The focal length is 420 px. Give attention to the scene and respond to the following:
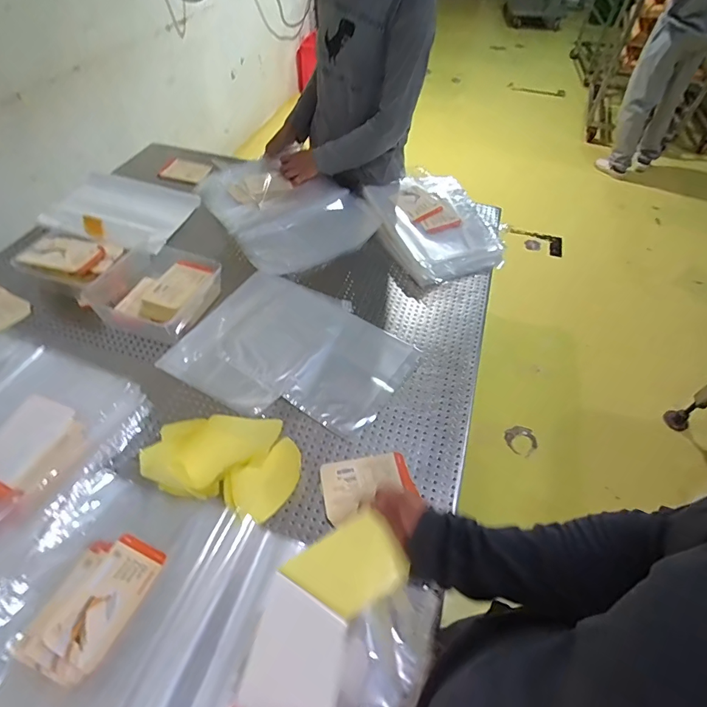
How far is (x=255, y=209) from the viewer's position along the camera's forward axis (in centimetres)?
105.2

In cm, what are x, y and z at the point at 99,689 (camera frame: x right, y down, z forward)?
(-27.1, 35.8, 44.4)

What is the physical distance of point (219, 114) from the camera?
2.46 metres

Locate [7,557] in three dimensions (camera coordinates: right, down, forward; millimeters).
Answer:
(-437, 257, 526)

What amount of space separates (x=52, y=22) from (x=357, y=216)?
150.6 centimetres

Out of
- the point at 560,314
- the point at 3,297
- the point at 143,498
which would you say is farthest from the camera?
the point at 560,314

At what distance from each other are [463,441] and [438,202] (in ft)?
2.00

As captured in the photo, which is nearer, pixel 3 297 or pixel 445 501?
pixel 445 501

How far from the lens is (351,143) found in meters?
1.06

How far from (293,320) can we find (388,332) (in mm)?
189

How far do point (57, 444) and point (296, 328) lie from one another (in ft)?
1.41

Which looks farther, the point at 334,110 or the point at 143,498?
the point at 334,110

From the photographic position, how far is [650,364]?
2322mm

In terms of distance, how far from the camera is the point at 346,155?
109.6 centimetres

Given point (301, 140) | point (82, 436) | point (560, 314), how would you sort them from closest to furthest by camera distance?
point (82, 436) → point (301, 140) → point (560, 314)

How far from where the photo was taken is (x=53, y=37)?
1549 mm

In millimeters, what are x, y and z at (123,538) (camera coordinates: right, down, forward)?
(-299, 241, 543)

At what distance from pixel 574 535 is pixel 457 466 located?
0.24 meters

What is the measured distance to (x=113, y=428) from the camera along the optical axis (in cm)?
64.4

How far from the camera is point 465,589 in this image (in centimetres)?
41.5

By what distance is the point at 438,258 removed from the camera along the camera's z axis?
3.046 feet

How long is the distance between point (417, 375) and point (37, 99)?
1820mm

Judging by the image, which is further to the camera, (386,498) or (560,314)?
(560,314)
